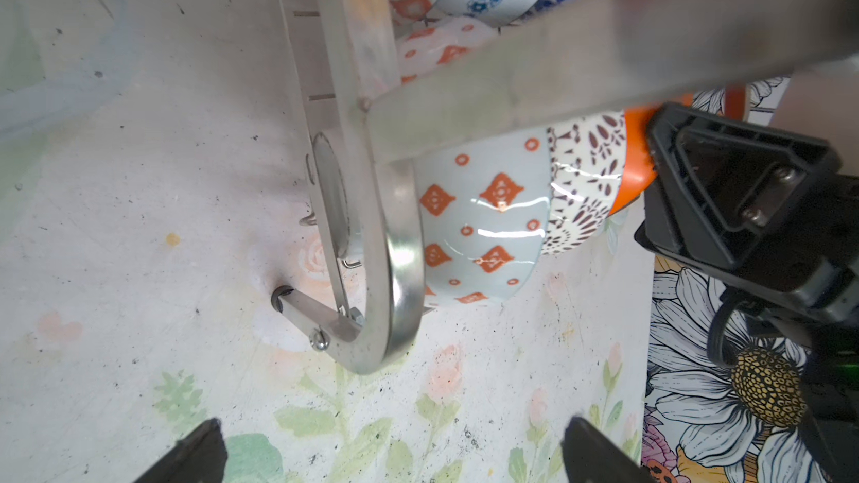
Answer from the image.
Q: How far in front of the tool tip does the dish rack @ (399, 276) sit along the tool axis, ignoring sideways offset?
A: 1.1 centimeters
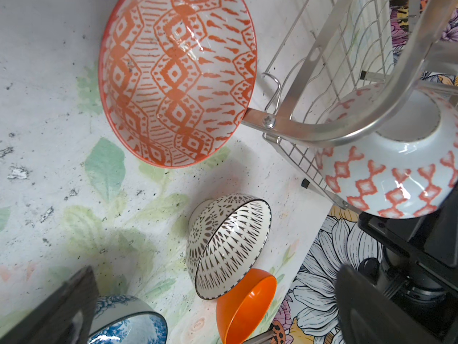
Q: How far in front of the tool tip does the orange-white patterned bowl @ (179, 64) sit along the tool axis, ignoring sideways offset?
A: 14.3 centimeters
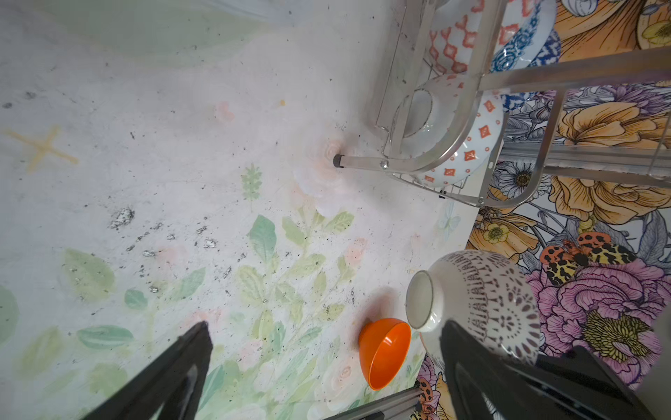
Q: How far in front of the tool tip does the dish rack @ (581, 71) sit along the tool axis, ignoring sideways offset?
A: 9.4 centimeters
